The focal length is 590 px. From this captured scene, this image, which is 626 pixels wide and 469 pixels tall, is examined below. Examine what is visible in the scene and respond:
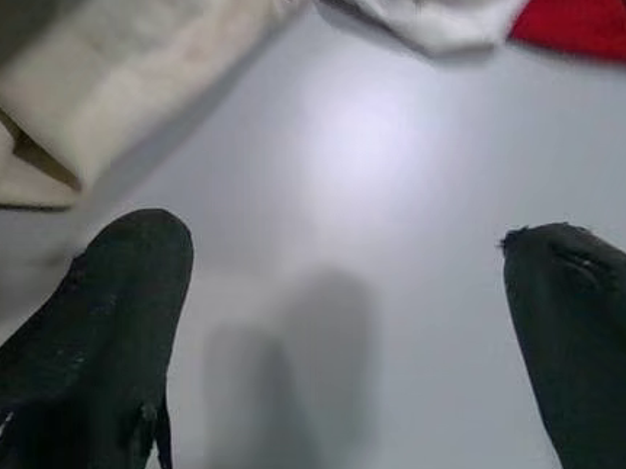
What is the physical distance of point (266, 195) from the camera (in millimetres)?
162

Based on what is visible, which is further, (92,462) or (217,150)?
(217,150)

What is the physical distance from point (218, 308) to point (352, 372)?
36 millimetres

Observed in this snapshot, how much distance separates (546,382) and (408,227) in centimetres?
8.6

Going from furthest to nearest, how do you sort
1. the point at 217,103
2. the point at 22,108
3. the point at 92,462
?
the point at 217,103 > the point at 22,108 > the point at 92,462

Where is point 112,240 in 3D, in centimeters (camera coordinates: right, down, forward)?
(-2.8, 0.1, 8.2)

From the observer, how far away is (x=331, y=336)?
14.8 centimetres

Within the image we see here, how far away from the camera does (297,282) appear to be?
0.500 feet

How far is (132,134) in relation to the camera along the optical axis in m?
0.14

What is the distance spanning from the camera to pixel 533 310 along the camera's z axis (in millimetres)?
90

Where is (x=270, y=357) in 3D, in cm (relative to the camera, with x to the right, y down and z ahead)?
(-1.0, 2.9, 14.2)

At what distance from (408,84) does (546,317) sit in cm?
12.7

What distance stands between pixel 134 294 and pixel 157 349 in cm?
1.2

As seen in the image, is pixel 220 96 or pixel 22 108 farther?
pixel 220 96

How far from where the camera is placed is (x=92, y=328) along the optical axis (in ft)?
0.21

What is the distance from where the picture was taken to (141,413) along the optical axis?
0.246 ft

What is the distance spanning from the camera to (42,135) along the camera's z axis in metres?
0.13

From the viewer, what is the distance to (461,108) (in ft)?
0.65

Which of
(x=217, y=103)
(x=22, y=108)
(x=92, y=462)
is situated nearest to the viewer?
(x=92, y=462)

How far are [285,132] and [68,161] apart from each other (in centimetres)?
6.5

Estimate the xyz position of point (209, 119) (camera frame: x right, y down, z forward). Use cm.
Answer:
(-3.0, -3.3, 16.9)

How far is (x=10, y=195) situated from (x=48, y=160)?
0.01 metres
